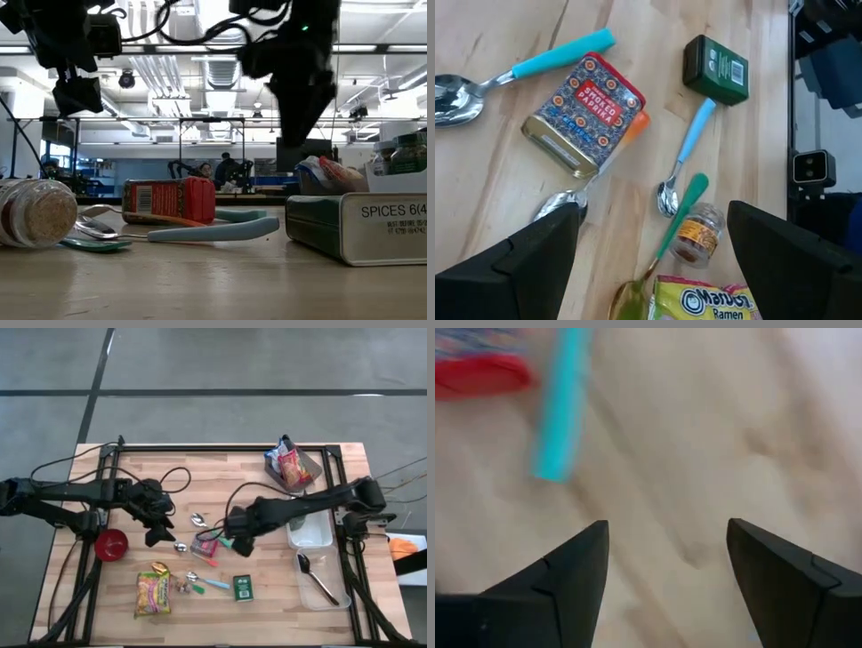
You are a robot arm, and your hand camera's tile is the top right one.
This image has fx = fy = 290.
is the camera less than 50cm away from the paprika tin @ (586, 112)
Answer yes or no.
yes

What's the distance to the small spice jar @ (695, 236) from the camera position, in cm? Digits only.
26.6

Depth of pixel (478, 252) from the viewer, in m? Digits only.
0.196

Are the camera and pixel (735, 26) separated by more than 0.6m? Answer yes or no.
no

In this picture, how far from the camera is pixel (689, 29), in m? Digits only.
0.375

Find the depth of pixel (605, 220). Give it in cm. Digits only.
25.7

